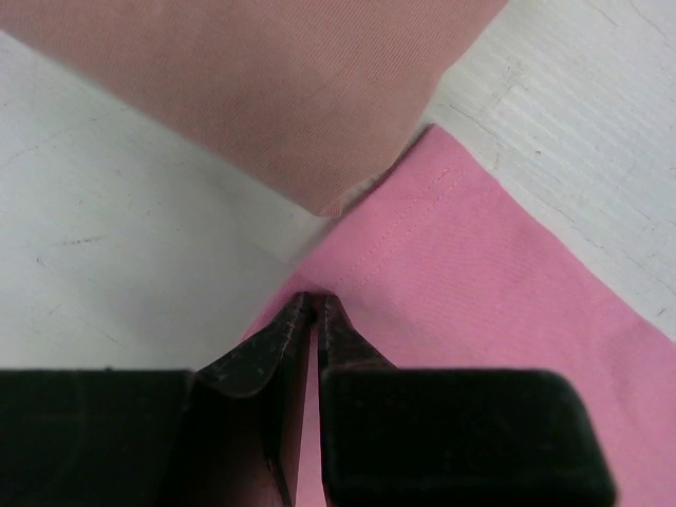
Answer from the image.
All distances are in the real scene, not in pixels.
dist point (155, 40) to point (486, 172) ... 11.2 cm
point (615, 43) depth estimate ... 14.5 cm
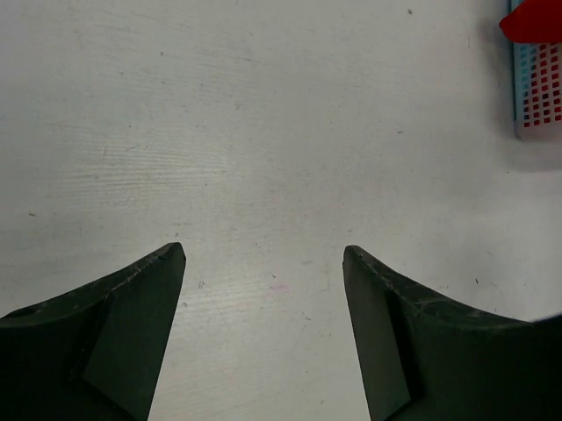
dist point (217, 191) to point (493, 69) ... 43.8 cm
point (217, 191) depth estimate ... 28.3 cm
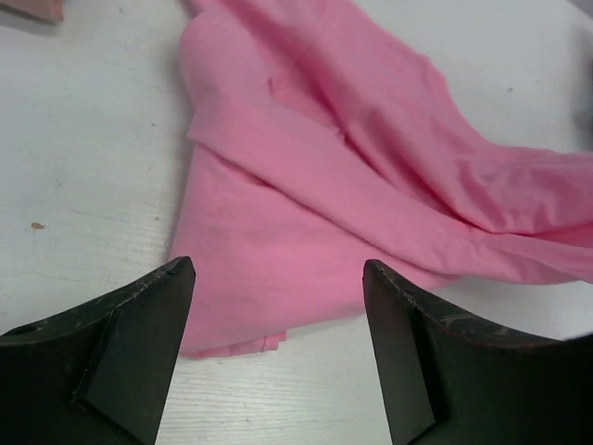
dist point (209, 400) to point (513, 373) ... 24.1 cm
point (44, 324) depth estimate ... 8.0 cm
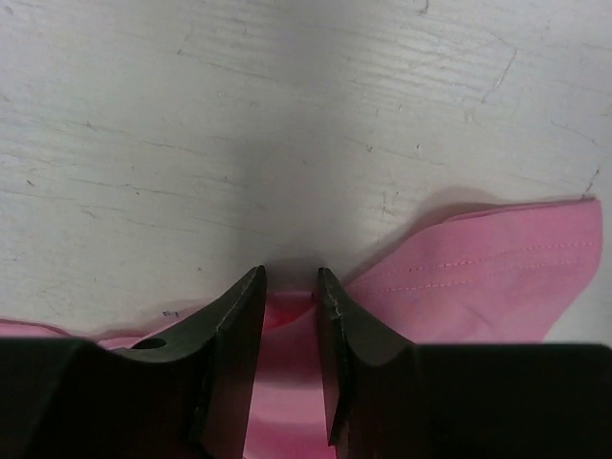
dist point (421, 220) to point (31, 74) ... 13.8 cm
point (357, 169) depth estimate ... 12.9 cm
